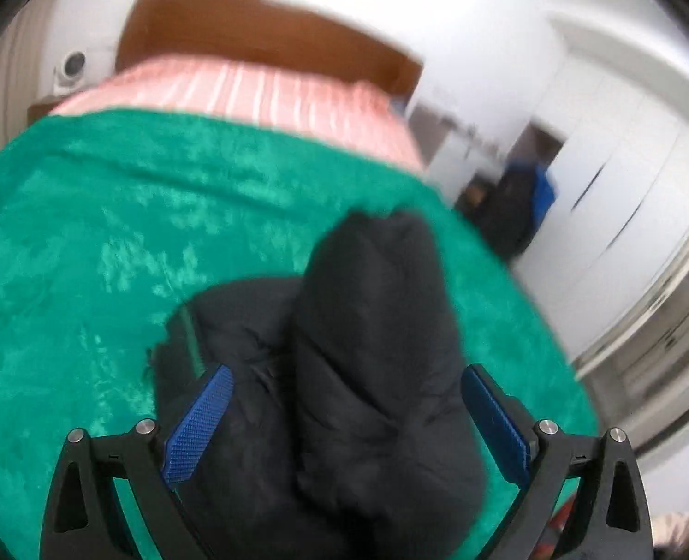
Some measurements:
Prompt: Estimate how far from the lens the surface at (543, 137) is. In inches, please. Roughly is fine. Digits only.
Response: 81

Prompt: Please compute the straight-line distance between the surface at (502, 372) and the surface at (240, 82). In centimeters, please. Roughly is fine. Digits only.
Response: 157

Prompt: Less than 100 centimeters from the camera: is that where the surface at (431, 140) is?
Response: no

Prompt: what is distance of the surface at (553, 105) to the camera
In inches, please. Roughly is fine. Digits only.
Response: 74

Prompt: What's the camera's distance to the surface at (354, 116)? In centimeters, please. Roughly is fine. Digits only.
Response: 144

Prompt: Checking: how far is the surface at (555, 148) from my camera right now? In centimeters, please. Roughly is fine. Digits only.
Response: 194

